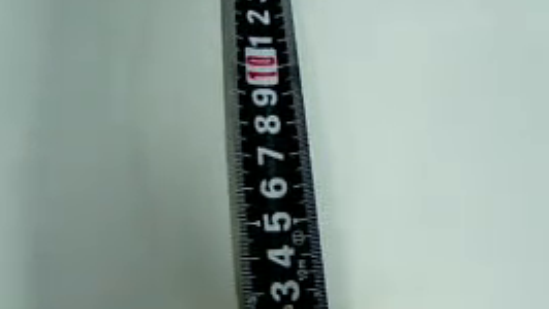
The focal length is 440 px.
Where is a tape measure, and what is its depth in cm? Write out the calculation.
Location: (275, 202)
Edges: (232, 151), (308, 144)
Size in the image = sqrt((308 - 232)^2 + (151 - 144)^2) = 76 px
Real size ≈ 2.3 cm
Depth = focal length * real size / size in the image = 440 * 2.3 / 76 = 13.3 cm
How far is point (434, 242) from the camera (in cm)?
13.2
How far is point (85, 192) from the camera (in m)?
0.139
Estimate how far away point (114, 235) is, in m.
0.134
